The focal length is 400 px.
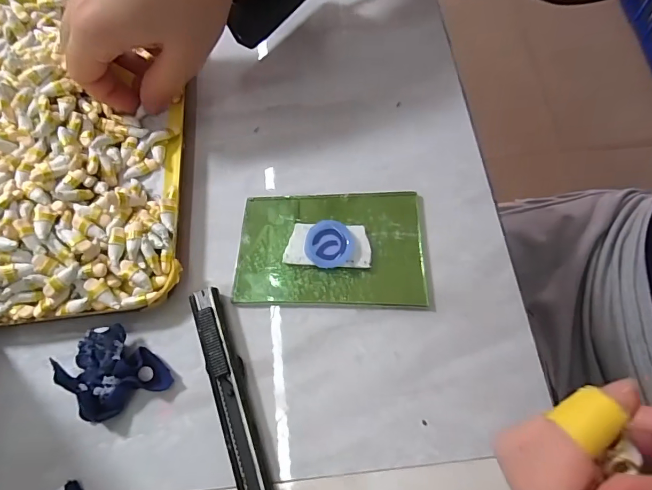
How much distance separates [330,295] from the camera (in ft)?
0.705

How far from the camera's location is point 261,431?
0.195 m

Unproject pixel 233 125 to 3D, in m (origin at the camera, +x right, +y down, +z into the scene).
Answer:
(-0.061, -0.078, 0.263)

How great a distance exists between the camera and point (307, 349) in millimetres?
208

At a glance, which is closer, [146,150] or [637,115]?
[146,150]

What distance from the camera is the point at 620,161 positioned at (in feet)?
3.634

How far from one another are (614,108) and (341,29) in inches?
42.47

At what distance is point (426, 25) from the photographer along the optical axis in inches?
11.43

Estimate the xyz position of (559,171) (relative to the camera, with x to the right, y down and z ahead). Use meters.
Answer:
(0.674, -0.210, 1.142)

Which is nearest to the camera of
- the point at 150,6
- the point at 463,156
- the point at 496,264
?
the point at 150,6

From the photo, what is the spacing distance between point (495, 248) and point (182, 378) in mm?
184

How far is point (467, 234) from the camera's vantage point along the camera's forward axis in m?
0.228

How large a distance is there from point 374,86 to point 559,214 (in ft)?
0.834

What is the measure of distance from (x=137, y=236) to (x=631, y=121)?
1.275 metres

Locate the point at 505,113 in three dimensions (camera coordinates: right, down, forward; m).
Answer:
(0.484, -0.353, 1.073)

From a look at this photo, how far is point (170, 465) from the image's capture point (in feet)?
0.624

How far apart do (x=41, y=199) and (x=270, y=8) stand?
17.6cm

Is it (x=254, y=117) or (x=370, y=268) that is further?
(x=254, y=117)

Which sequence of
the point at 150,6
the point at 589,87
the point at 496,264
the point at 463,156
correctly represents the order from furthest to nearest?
the point at 589,87 > the point at 463,156 > the point at 496,264 > the point at 150,6

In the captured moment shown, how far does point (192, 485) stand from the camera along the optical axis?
0.612 ft

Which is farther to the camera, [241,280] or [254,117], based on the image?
[254,117]

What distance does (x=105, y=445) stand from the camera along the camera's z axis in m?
0.194

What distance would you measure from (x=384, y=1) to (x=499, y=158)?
0.959 metres
